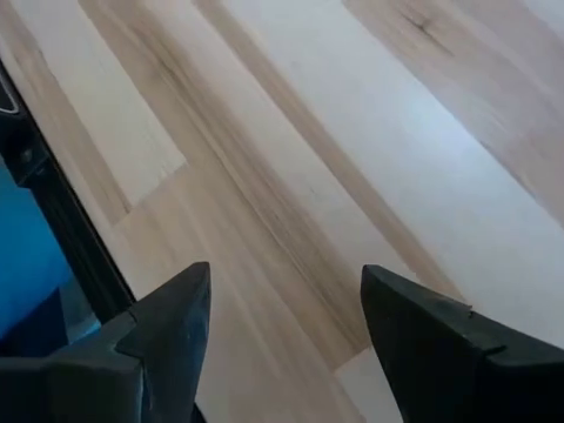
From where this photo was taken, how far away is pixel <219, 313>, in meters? Around 0.150 m.
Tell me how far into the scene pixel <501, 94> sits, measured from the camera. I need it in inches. Around 5.2 in.
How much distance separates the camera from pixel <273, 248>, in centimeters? Around 14.7 cm.
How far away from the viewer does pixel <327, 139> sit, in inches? Around 5.7 in.
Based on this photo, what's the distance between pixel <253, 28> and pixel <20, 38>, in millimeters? Around 135 mm.
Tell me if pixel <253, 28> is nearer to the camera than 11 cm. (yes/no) No.
